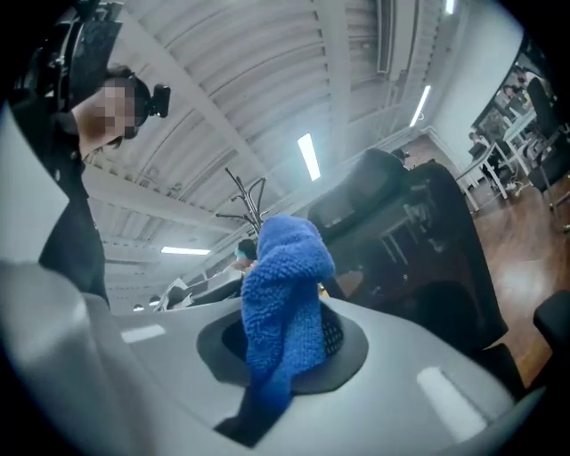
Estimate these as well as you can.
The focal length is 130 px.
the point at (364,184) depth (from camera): 14 inches
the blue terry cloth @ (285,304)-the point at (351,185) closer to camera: the blue terry cloth @ (285,304)
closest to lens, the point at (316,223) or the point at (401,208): the point at (401,208)
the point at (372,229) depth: 13 inches
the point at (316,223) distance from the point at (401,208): 10 inches
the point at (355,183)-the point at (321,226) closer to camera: the point at (355,183)
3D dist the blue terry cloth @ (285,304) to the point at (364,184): 15 inches
